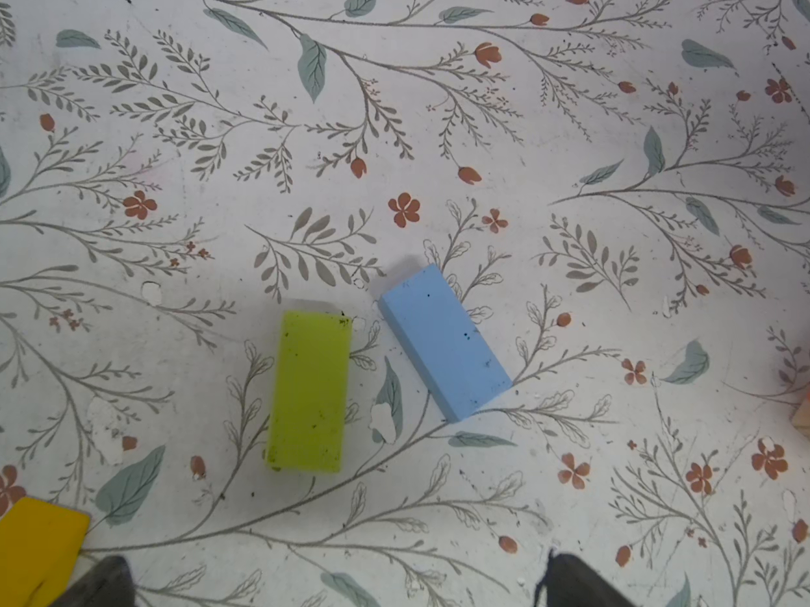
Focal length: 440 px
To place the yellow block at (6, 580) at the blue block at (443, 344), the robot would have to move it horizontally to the right in the image.
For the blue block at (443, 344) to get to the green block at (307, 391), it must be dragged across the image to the left.
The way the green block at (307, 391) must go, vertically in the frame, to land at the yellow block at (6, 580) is down.
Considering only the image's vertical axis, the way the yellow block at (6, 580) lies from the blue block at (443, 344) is down.
